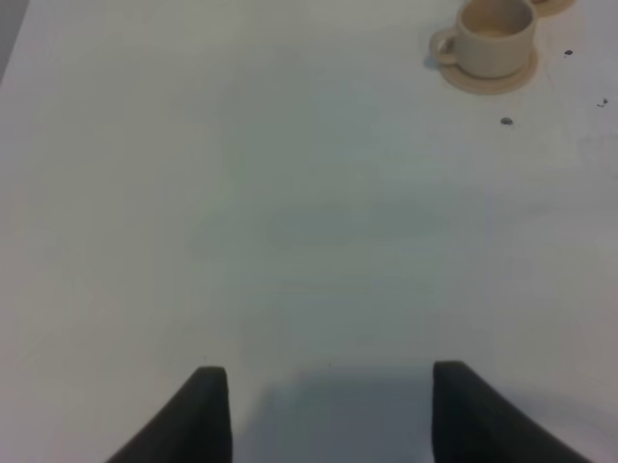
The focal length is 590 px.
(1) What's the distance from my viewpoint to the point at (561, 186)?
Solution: Roughly 14.0 in.
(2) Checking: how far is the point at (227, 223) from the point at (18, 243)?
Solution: Roughly 5.6 in.
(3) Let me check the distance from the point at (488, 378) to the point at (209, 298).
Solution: Roughly 6.3 in.
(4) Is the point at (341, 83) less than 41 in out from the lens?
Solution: Yes.
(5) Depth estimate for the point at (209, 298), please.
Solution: Roughly 13.7 in.
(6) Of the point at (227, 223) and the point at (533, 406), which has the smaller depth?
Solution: The point at (533, 406).
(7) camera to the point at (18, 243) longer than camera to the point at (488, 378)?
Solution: Yes.
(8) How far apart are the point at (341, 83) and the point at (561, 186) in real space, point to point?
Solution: Roughly 6.8 in.
